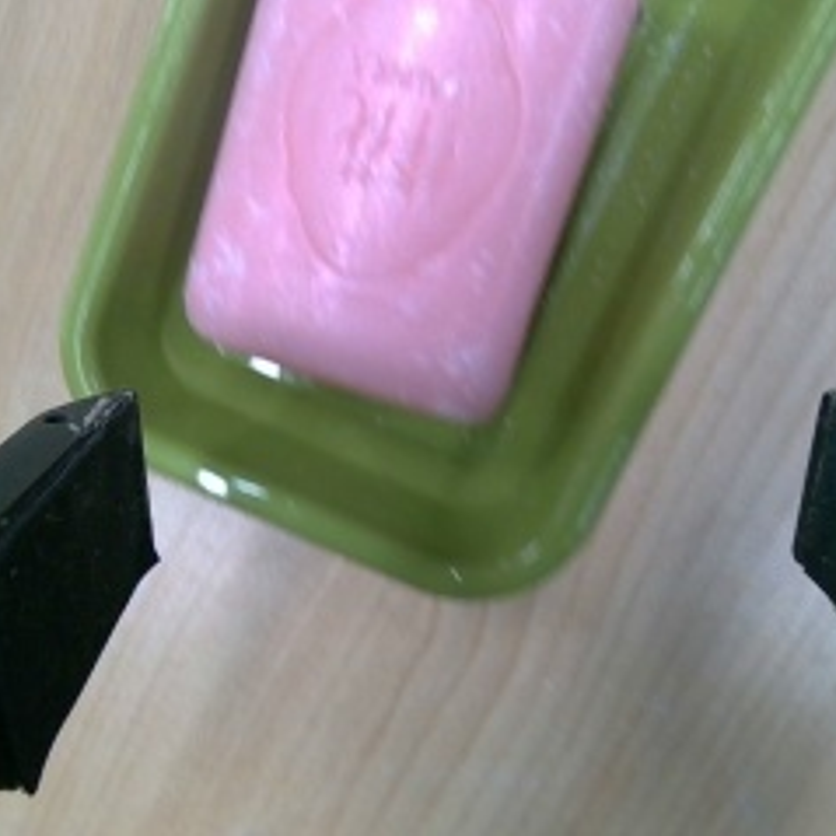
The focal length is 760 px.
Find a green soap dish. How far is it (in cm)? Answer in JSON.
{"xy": [459, 505], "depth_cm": 13.7}
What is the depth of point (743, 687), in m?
0.16
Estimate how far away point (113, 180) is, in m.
0.11
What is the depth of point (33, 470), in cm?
7.5
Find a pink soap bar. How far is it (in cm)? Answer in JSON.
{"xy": [418, 110], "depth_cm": 10.3}
